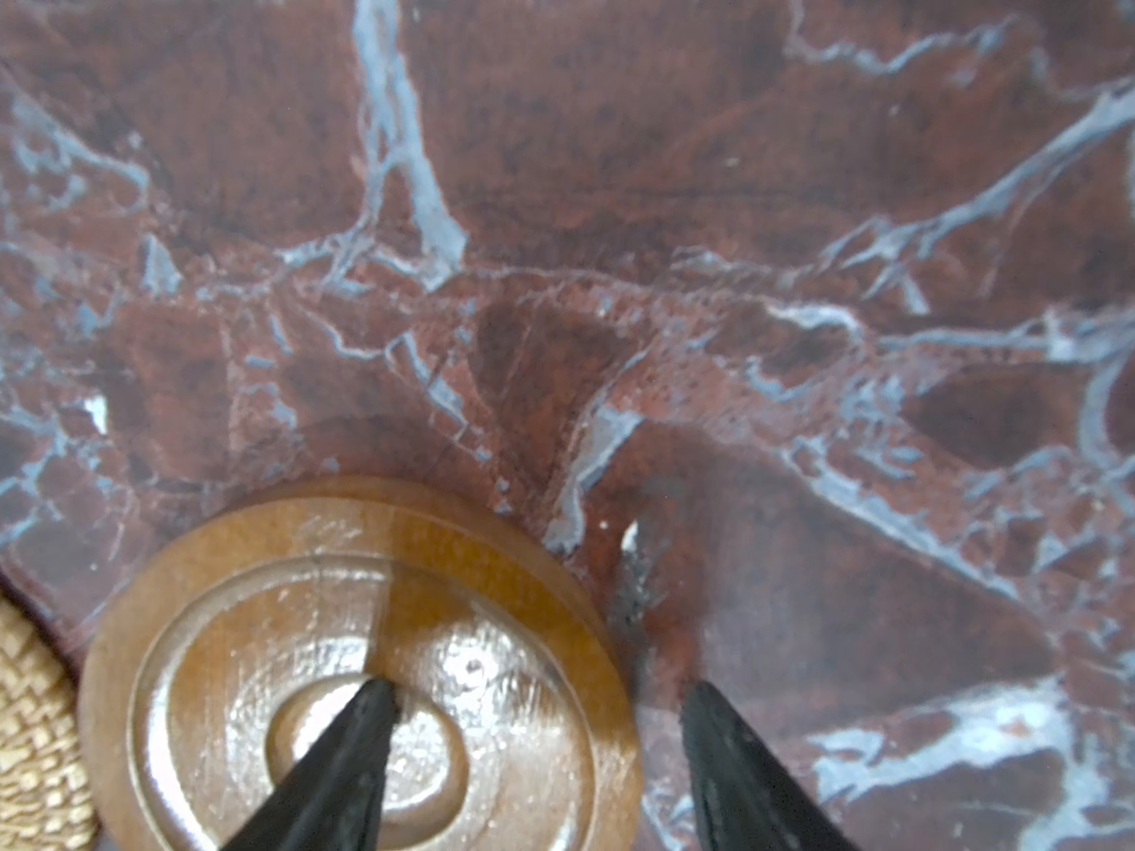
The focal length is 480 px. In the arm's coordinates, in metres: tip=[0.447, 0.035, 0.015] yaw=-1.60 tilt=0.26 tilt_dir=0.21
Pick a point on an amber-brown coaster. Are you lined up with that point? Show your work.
Amber-brown coaster: at (354, 664)
Going straight down, the gripper lands at: (524, 703)
Offset right in the image ≈ -0.030 m
Offset up in the image ≈ 0.012 m
Image right, in the arm's axes = (cos(yaw), sin(yaw)) = (cos(-1.60), sin(-1.60)) = (-0.029, -1.000)
Image up, in the arm's axes = (-sin(yaw), cos(yaw)) = (1.000, -0.029)
Move = offset right × image right + offset up × image up = -0.030 × (-0.029, -1.000) + 0.012 × (1.000, -0.029) = (0.013, 0.030) m
Target = tip + move = (0.447, 0.035) + (0.013, 0.030) = (0.460, 0.065) m
Length of the move = √(0.013² + 0.030²) = 0.033 m
Lined up (within 0.02 m)? 0.033 ≥ 0.02, so no
